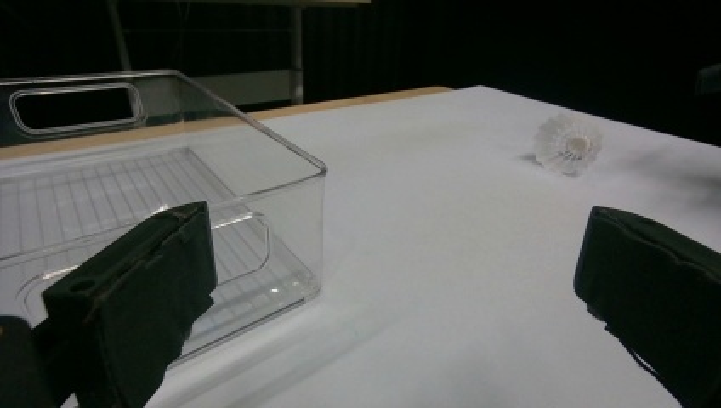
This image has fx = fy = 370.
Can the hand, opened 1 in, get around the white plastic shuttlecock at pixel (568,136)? no
